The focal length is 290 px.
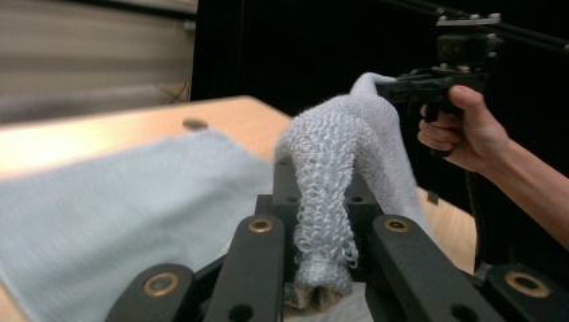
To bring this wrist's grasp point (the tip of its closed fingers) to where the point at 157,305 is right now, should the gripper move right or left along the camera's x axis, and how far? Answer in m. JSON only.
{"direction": "left", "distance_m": 0.032}

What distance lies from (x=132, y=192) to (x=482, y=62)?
444 millimetres

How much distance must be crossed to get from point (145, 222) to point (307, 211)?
30.5 centimetres

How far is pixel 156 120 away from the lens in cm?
53.8

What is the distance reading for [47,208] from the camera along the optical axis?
308mm

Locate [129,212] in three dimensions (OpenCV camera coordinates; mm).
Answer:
(-180, 59, 336)

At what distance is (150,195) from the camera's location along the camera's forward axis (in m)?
0.369

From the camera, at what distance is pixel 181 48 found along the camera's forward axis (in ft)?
5.867

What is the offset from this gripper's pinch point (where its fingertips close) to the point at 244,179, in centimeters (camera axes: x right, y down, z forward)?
(-7.2, 2.1, 34.6)

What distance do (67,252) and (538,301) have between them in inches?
13.38

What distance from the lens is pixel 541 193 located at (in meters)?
0.343

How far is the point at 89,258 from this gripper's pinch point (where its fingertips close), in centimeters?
26.7

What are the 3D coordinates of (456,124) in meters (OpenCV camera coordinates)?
(0.217, -0.047, 0.365)

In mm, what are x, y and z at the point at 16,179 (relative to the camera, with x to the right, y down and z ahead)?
(-306, 20, 330)

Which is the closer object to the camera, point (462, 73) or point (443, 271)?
point (443, 271)

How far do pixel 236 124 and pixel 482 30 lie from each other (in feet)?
1.464

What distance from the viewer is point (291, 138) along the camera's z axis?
106 mm

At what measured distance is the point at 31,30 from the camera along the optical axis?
117.2 cm

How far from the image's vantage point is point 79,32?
1308 millimetres

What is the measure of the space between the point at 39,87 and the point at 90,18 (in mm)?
389

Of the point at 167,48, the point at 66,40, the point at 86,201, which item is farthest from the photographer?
the point at 167,48

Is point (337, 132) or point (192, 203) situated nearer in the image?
point (337, 132)

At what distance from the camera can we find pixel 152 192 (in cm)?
37.4

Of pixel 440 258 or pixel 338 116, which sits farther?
pixel 338 116

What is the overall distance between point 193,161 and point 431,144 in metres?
0.349

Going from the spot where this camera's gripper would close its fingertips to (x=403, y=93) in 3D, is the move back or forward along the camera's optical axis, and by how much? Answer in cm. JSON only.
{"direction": "forward", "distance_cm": 20.8}

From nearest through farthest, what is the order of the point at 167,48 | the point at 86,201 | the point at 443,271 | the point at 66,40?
the point at 443,271
the point at 86,201
the point at 66,40
the point at 167,48
